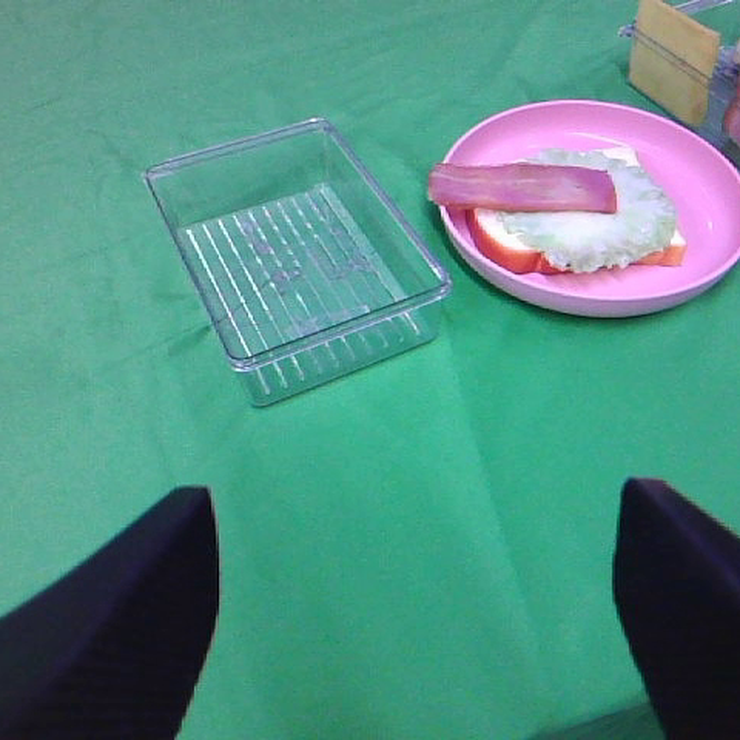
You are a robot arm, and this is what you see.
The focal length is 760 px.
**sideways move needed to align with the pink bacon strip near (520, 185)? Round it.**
From here, 8cm right.

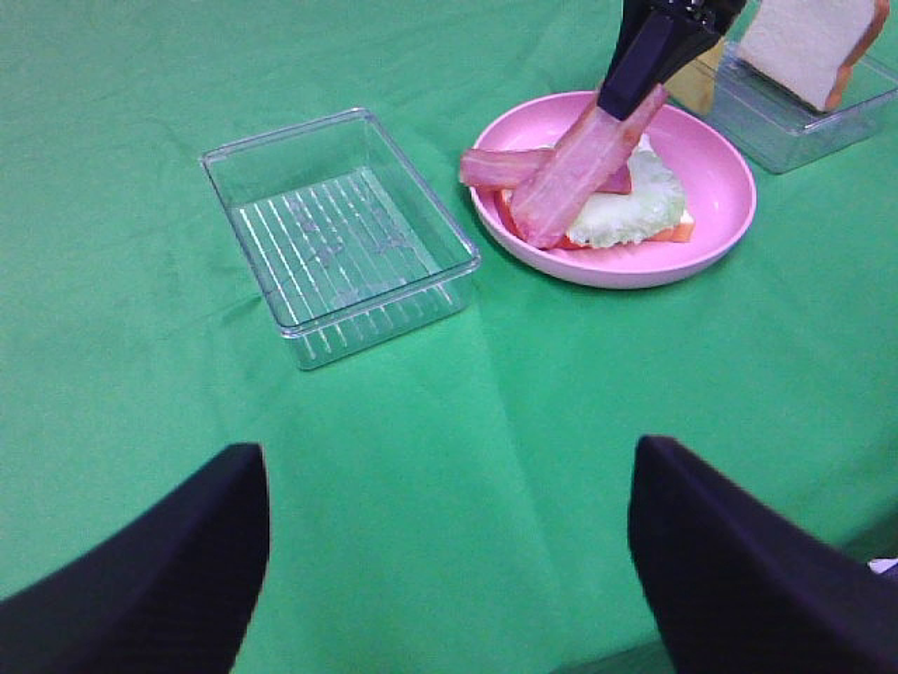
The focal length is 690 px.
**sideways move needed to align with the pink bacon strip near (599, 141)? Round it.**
From here, 11cm right.

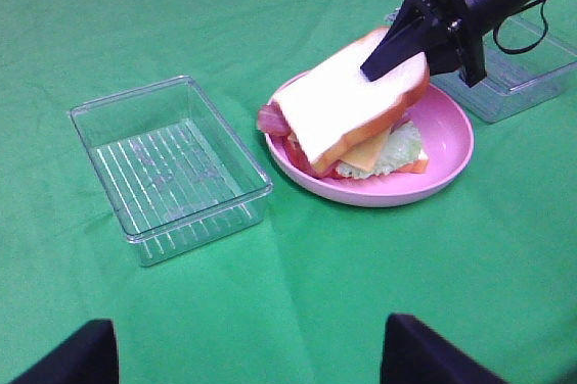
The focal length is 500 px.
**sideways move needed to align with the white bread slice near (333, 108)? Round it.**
From here, 8cm right.

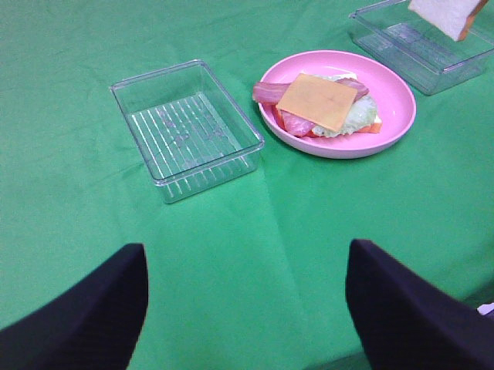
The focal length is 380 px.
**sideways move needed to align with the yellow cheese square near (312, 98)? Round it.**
From here, 9cm right.

